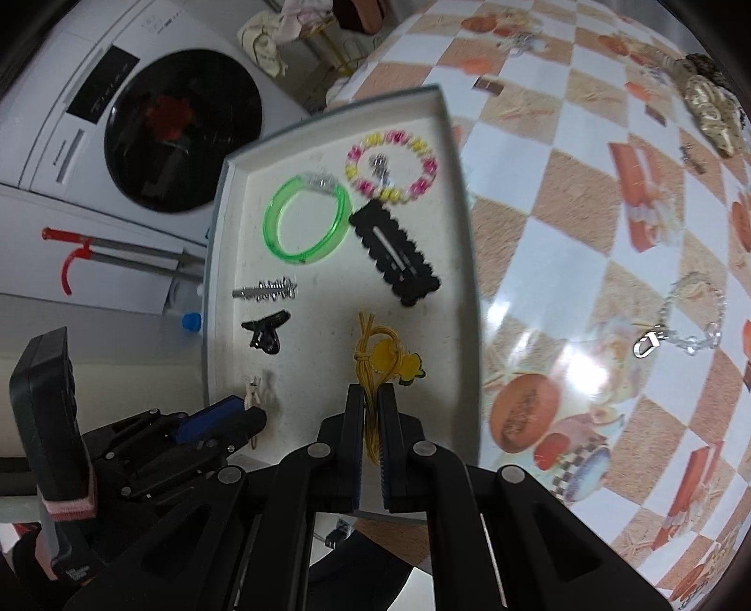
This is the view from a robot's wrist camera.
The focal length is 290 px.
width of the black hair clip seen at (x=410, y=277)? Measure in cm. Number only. 2.8
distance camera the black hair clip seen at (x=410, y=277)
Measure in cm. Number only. 17.5
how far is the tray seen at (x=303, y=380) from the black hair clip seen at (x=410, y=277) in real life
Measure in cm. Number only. 10.7
